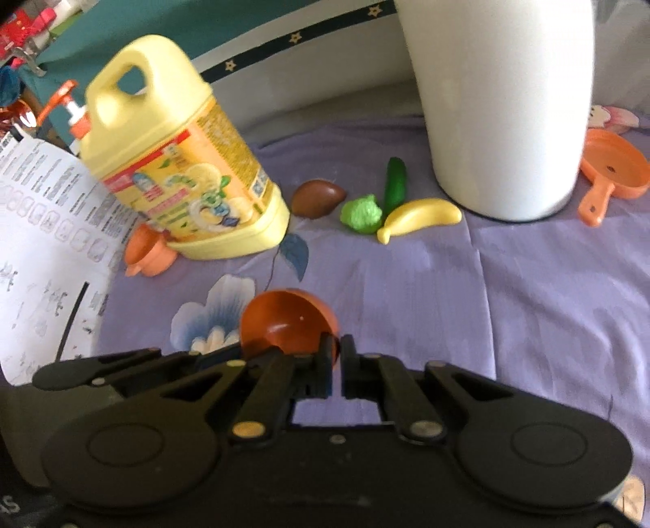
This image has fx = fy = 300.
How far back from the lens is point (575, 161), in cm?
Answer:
17.2
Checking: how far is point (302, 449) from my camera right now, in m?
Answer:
0.050
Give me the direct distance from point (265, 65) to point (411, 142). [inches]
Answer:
7.6
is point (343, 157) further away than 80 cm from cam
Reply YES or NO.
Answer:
NO
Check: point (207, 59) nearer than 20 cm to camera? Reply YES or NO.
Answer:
NO
